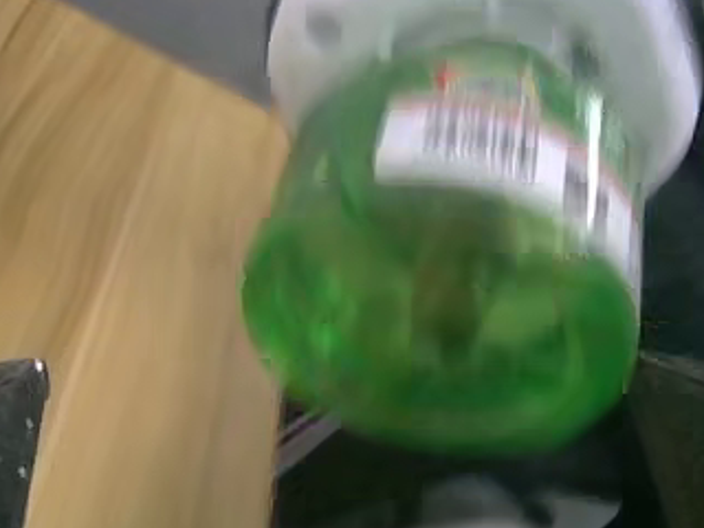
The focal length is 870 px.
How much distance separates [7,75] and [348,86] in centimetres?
44.9

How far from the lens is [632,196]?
0.111 metres

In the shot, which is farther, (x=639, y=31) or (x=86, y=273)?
(x=86, y=273)

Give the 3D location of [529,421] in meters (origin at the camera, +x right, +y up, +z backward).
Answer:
(0.021, -0.019, -0.107)

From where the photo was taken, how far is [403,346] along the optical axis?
0.334 feet

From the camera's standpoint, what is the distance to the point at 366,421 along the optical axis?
0.357ft

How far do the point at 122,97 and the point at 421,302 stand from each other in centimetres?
49.0

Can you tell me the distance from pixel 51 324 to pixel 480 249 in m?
0.336

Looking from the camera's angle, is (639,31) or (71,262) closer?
(639,31)

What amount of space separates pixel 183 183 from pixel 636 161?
16.72 inches

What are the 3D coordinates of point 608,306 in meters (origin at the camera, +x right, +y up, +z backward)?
(0.028, -0.005, -0.099)

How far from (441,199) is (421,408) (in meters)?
0.027

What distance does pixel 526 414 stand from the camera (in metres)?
0.106

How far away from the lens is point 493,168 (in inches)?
3.70

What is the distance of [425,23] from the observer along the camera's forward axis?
0.375 ft

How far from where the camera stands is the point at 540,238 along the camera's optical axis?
9.5 cm

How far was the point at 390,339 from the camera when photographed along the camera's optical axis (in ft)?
0.334

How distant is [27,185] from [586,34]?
39.0 cm

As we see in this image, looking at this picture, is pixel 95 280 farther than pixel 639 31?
Yes

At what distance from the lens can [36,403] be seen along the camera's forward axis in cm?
9.6

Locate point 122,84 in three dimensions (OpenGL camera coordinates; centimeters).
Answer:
(-14.9, 11.5, -56.3)
